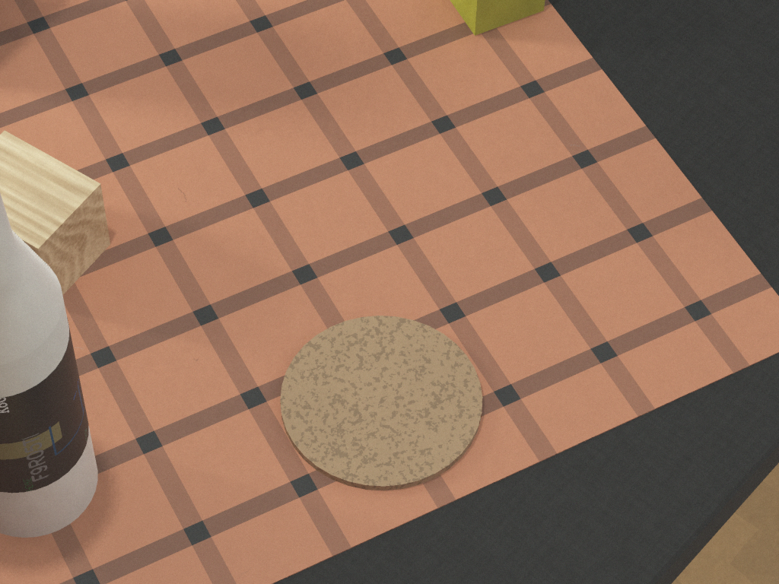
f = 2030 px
Is the distance from the camera to the spot at pixel (258, 564) greater than the distance to the spot at pixel (4, 281)? True or false?
true
What depth does the camera see the coaster seen at (381, 403) at, in cm?
~94.7 centimeters
Checking: how far is the block seen at (52, 208) from my camera right now, in cm?
~95.6 centimeters
